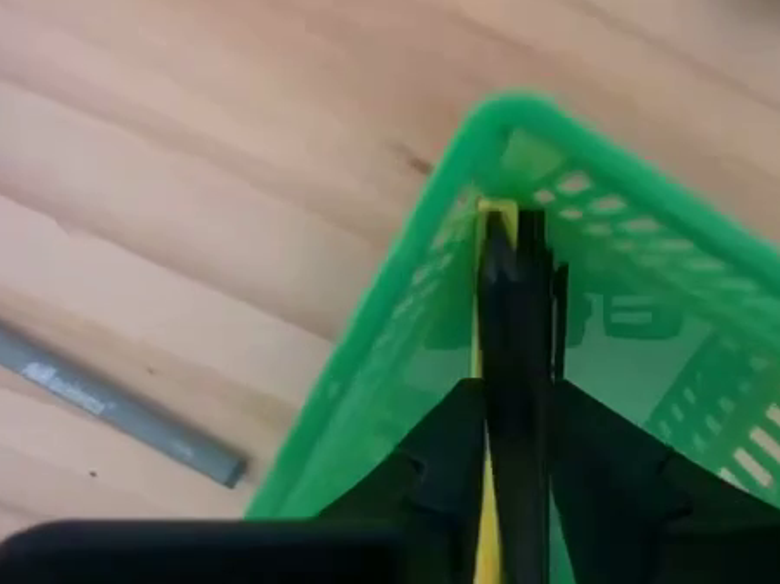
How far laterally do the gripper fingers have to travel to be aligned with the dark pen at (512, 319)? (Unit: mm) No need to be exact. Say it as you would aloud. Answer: two millimetres to the left
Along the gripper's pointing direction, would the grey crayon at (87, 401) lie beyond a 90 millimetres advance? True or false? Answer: false
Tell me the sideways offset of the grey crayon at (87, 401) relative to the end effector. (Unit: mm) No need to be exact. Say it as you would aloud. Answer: one hundred fourteen millimetres to the left
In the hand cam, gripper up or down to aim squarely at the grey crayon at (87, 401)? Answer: down
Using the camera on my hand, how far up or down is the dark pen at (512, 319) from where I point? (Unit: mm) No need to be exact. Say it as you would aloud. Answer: sixteen millimetres up
